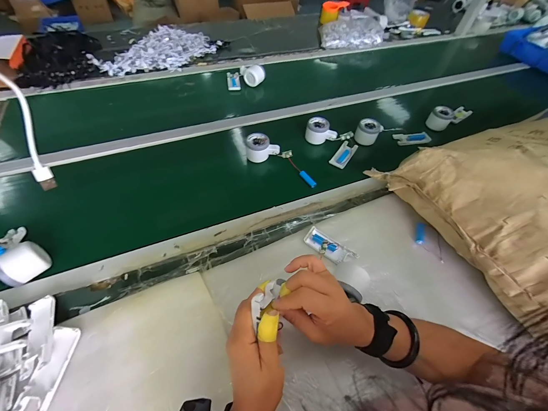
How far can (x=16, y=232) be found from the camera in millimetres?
458

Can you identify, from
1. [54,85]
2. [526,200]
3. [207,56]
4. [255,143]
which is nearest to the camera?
[526,200]

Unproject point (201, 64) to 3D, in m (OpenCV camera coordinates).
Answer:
(-0.266, -0.518, 0.898)

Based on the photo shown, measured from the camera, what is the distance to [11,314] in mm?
371

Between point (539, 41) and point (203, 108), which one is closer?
point (203, 108)

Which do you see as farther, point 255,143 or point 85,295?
point 255,143

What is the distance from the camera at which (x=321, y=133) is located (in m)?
0.658

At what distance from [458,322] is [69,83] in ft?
3.907

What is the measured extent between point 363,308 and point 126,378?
0.344 meters

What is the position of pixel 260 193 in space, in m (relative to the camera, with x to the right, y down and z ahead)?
(-0.037, -0.032, 0.655)

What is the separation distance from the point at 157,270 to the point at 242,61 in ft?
2.715

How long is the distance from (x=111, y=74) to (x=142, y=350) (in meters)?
0.883

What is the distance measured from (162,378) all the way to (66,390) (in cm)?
12.3

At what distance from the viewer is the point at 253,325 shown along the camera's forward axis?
27.0 centimetres

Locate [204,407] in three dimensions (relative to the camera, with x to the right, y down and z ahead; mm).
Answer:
(-72, 209, 254)

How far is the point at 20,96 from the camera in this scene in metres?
0.237

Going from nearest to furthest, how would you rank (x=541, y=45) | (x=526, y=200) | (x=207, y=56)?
(x=526, y=200)
(x=207, y=56)
(x=541, y=45)

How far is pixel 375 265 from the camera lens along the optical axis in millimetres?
469

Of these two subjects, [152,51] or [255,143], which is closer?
[255,143]

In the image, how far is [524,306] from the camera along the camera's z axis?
36.3 centimetres

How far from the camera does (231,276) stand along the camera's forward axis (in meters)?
0.440

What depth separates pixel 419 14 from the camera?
4.069 ft

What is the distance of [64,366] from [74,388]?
0.117 feet
